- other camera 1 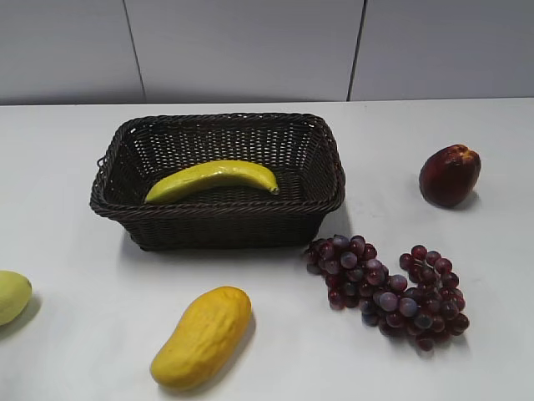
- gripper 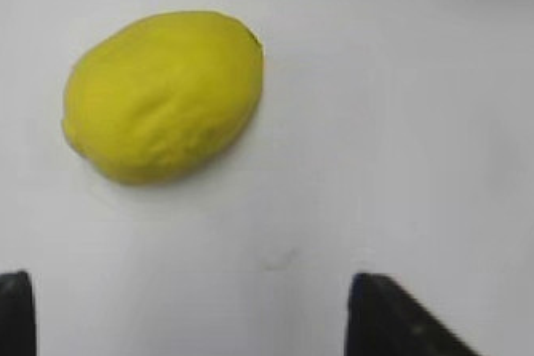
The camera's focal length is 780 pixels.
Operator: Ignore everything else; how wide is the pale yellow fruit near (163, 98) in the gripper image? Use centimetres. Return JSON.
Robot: {"value_cm": 8.5}
